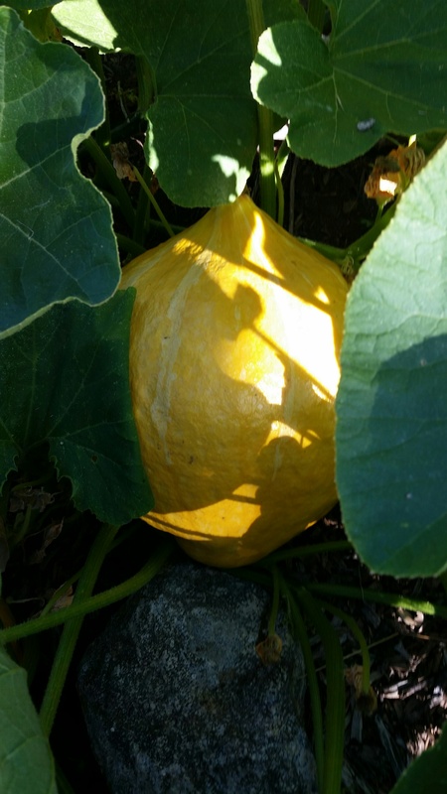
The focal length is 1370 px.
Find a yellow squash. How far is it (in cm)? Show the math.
Location: (235, 383)
Opposite edges: (235, 201), (238, 565)
Span in the image = sqrt((238 - 235)**2 + (565 - 201)**2) = 364 px
Real span ~ 30.2 cm
Distance from the camera = focal length * real span / span in the image = 1370 * 30.2 / 364 = 113.7 cm
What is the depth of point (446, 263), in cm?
92.6
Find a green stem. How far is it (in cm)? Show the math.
Location: (73, 629)
Opposite edges: (45, 734), (106, 524)
Span in the image = sqrt((106 - 45)**2 + (734 - 524)**2) = 219 px
Real span ~ 18.4 cm
Distance from the camera = focal length * real span / span in the image = 1370 * 18.4 / 219 = 115.1 cm
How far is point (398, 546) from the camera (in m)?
0.891
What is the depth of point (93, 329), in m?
1.125
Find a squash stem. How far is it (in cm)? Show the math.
Location: (359, 639)
Opposite edges: (327, 601), (369, 691)
Span in the image = sqrt((369 - 327)**2 + (691 - 601)**2) = 99 px
Real span ~ 8.5 cm
Distance from the camera = focal length * real span / span in the image = 1370 * 8.5 / 99 = 117.6 cm
